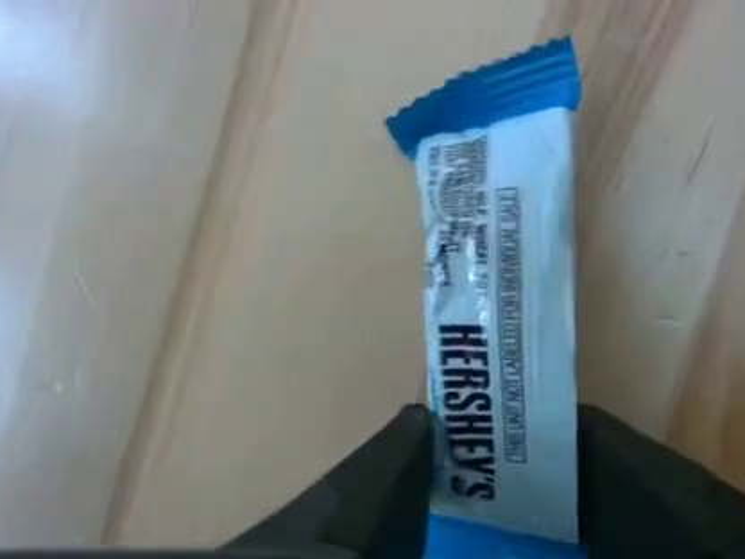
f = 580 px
left/right + up/down from the gripper axis to the blue crinkly candy packet near x=482, y=133
[millimetres] Answer: left by 5, up by 53
